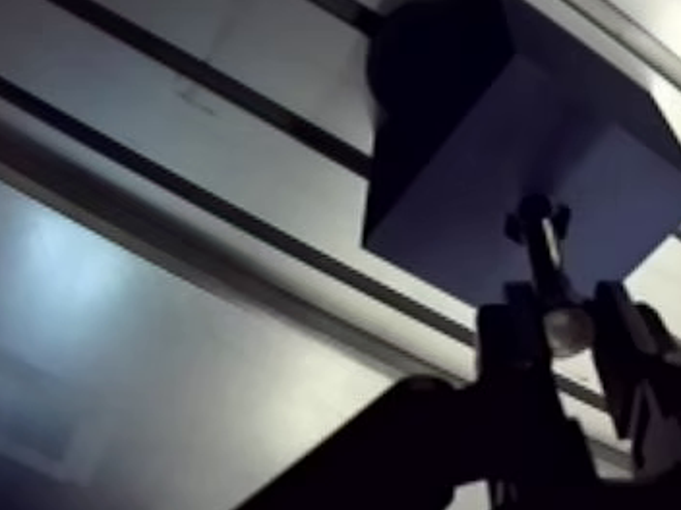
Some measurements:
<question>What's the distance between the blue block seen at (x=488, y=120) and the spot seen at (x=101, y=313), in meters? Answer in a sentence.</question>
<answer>I get 0.21 m.</answer>
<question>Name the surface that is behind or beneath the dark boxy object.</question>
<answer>A pale surface with dark grooves</answer>
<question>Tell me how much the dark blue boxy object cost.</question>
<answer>The photo can't show what the dark blue boxy object cost.</answer>
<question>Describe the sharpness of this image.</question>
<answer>Soft and somewhat blurry</answer>
